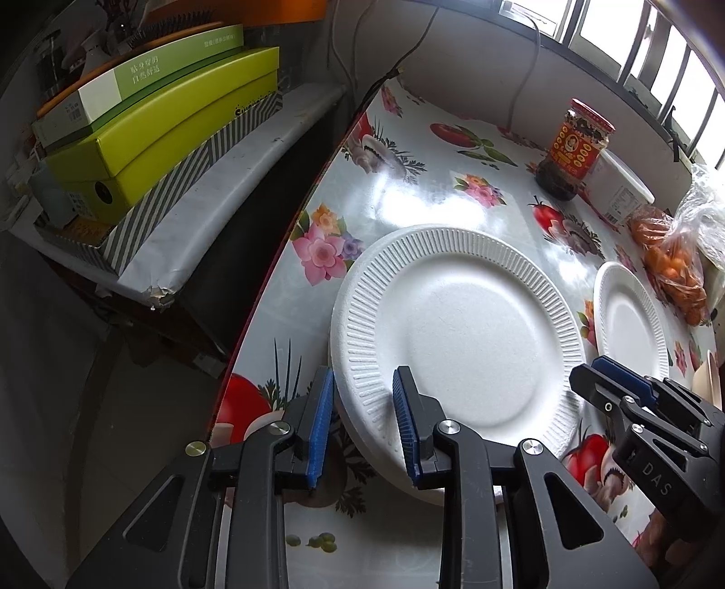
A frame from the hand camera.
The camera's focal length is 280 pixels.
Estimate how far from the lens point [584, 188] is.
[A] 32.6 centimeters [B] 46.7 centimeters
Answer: A
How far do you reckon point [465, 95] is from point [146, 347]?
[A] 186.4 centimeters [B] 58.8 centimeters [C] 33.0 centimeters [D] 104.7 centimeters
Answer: D
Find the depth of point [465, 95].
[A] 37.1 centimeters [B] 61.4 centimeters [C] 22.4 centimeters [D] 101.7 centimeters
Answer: A
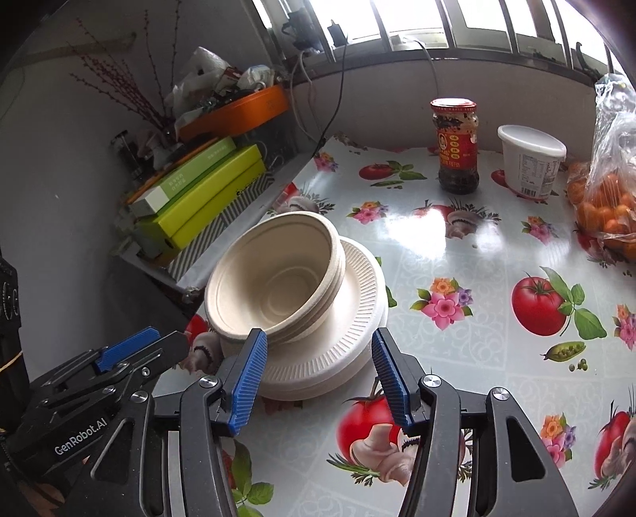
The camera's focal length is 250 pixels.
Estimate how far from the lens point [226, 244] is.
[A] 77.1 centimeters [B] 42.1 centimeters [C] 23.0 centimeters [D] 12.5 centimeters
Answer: B
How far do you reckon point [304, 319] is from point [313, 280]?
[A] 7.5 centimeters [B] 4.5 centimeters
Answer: A
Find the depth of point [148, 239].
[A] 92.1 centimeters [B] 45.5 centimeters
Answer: B
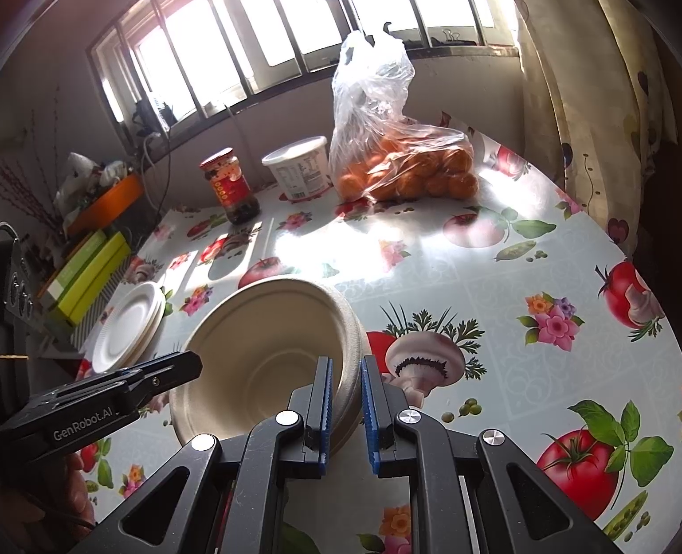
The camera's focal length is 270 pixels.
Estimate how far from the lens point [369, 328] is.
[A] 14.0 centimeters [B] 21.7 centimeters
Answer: B
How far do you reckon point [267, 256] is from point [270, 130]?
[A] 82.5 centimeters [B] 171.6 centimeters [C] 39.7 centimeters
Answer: C
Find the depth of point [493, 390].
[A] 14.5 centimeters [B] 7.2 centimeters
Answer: A
